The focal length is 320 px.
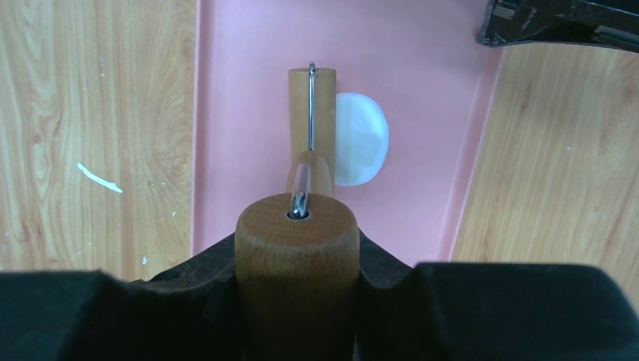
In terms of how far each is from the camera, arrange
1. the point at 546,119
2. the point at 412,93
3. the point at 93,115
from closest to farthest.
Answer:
the point at 93,115 → the point at 412,93 → the point at 546,119

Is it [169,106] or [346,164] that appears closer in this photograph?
[169,106]

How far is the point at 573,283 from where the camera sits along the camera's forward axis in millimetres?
40

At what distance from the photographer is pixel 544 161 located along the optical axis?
11.49 inches

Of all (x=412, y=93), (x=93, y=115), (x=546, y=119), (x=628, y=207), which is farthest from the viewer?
(x=628, y=207)

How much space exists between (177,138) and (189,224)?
6.8 cm

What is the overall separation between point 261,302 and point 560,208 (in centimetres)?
33.4

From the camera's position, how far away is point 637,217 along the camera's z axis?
0.330 m

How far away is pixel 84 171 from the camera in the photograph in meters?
0.227

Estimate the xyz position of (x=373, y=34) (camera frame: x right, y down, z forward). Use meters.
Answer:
(0.041, -0.105, 0.233)

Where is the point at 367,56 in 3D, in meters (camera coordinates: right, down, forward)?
(0.038, -0.090, 0.237)

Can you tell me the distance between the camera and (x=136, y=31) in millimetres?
209

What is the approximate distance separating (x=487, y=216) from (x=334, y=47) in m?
0.206

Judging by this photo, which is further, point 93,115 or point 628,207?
point 628,207

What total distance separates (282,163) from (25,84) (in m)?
0.175

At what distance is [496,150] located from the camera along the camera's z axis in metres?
0.280

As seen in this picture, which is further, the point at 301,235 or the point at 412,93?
the point at 412,93

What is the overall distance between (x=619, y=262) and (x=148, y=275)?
1.532 ft

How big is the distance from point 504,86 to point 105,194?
12.74 inches

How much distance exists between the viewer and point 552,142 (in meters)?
0.287

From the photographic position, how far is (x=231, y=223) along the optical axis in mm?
256

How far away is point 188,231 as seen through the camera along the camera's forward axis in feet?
0.830

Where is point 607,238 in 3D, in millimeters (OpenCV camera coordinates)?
(302, 63, 331)
